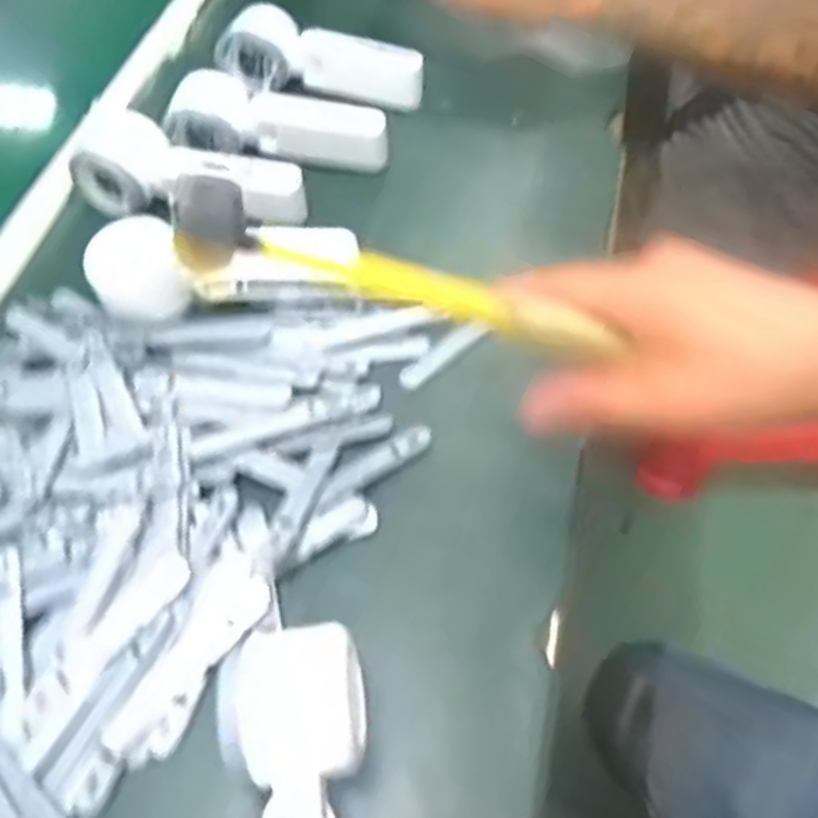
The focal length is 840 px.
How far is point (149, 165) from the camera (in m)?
0.577
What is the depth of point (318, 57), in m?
0.650
